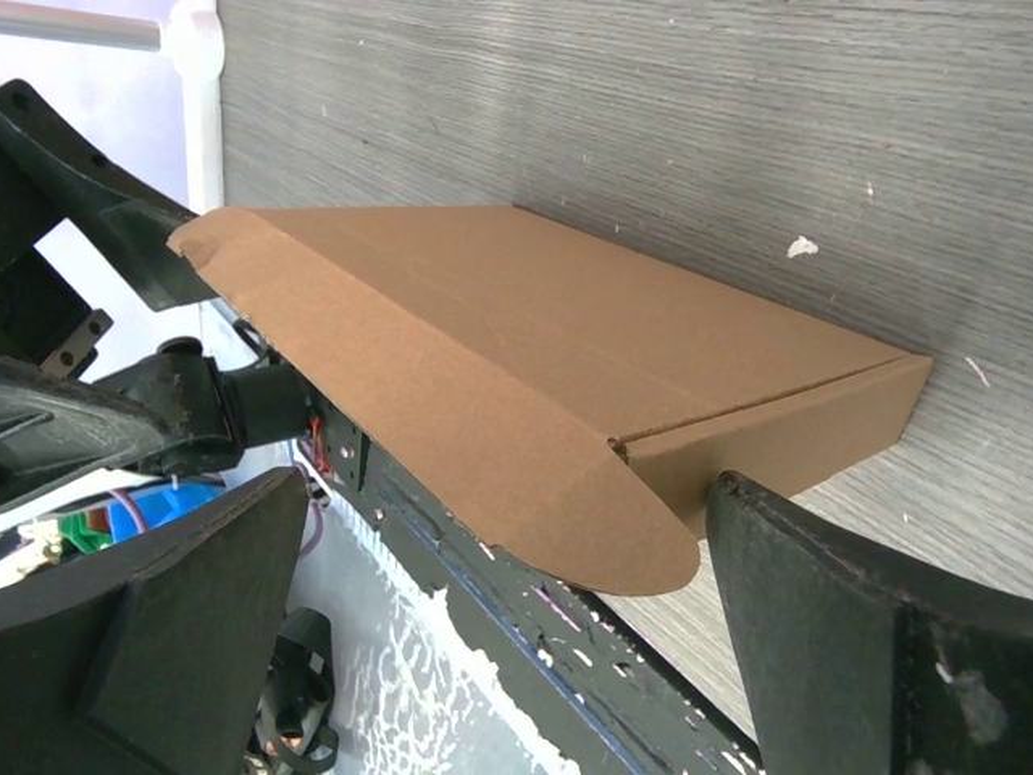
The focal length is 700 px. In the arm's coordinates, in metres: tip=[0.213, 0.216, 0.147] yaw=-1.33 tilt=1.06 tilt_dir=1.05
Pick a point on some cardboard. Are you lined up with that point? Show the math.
Cardboard: pixel (567, 378)
Going straight down, the gripper lands at: (825, 394)
Offset right in the image ≈ 0.003 m
Offset up in the image ≈ 0.021 m
Image right, in the arm's axes = (cos(yaw), sin(yaw)) = (cos(-1.33), sin(-1.33)) = (0.238, -0.971)
Image up, in the arm's axes = (-sin(yaw), cos(yaw)) = (0.971, 0.238)
Move = offset right × image right + offset up × image up = 0.003 × (0.238, -0.971) + 0.021 × (0.971, 0.238) = (0.021, 0.002) m
Goal = tip + move = (0.213, 0.216) + (0.021, 0.002) = (0.234, 0.218) m
Distance to move = √(0.021² + 0.002²) = 0.021 m
Lined up (within 0.02 m)? 0.021 ≥ 0.02, so no
